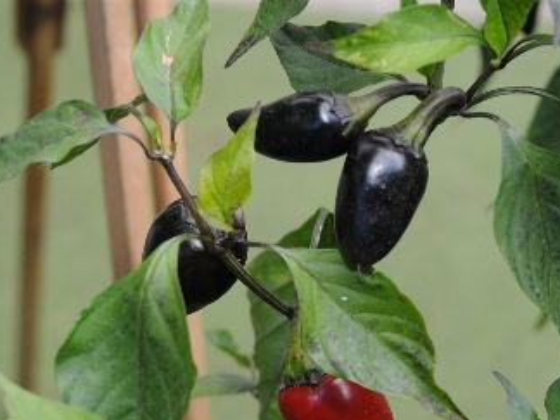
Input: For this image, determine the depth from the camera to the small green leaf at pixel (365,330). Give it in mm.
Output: Its depth is about 380 millimeters.
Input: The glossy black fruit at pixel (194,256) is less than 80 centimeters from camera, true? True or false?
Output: True
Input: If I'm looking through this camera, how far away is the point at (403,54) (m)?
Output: Approximately 0.377 meters.
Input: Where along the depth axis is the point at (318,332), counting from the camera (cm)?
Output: Its depth is about 38.0 centimeters.
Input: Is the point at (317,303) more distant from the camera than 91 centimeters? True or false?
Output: False
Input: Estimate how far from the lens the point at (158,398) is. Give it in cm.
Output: Close to 37.1 centimeters.
